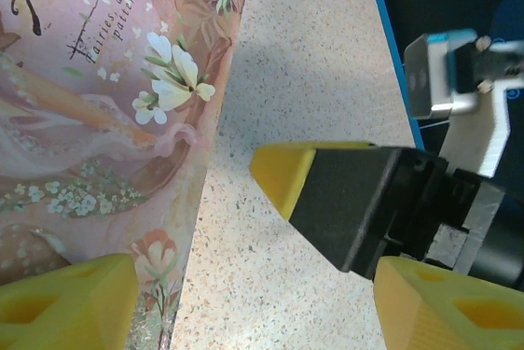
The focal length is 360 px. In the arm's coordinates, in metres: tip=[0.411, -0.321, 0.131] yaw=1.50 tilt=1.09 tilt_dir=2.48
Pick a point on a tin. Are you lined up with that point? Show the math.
Tin: at (81, 105)
Going straight down, the gripper lands at: (166, 274)
Error right in the image ≈ -0.037 m
Error up in the image ≈ 0.046 m
Image right, in the arm's axes = (cos(yaw), sin(yaw)) = (cos(1.50), sin(1.50)) = (0.071, 0.997)
Image up, in the arm's axes = (-sin(yaw), cos(yaw)) = (-0.997, 0.071)
Move = error right * image right + error up * image up = -0.037 * (0.071, 0.997) + 0.046 * (-0.997, 0.071) = (-0.048, -0.034) m
Target = tip + move = (0.411, -0.321) + (-0.048, -0.034) = (0.363, -0.355) m
Distance to move = sqrt((-0.048)^2 + (-0.034)^2) = 0.059 m
Lined up (within 0.02 m)? 0.059 >= 0.02, so no
